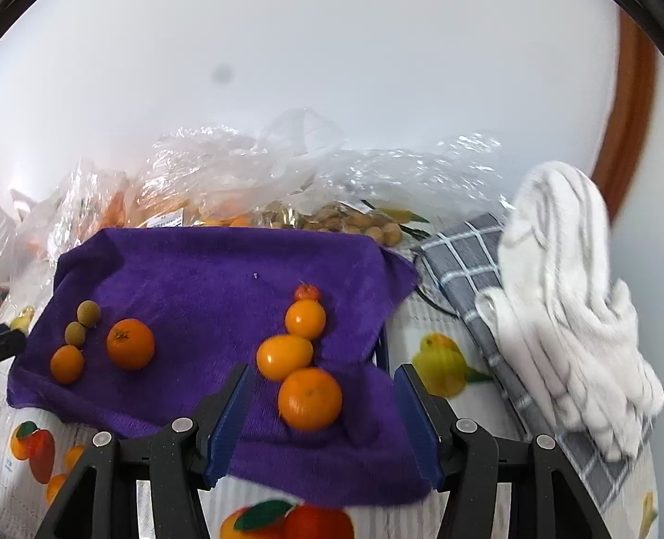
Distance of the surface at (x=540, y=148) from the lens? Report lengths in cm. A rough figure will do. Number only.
32
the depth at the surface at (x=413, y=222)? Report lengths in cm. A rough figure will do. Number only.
38
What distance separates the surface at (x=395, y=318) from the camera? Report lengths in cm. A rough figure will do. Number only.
25
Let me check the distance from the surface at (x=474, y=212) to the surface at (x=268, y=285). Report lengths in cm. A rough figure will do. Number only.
24
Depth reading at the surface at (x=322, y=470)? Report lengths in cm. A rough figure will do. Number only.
12
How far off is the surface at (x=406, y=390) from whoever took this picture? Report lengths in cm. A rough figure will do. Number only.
9
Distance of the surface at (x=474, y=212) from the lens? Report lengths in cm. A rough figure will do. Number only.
29
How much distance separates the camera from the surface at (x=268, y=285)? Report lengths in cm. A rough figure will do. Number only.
26
